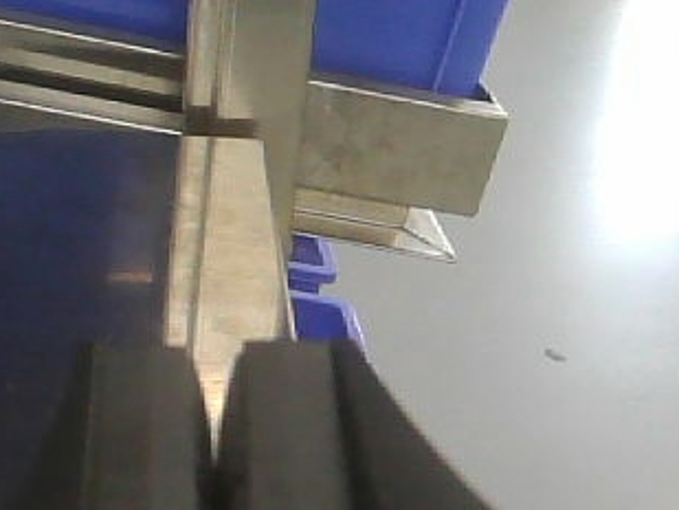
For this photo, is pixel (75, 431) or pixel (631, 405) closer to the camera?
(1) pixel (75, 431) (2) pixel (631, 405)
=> 1
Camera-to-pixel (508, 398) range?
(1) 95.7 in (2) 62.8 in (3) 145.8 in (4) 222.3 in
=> 2
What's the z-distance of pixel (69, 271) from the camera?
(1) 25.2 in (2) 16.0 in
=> 2
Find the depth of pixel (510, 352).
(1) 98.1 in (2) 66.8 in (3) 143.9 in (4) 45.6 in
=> 2
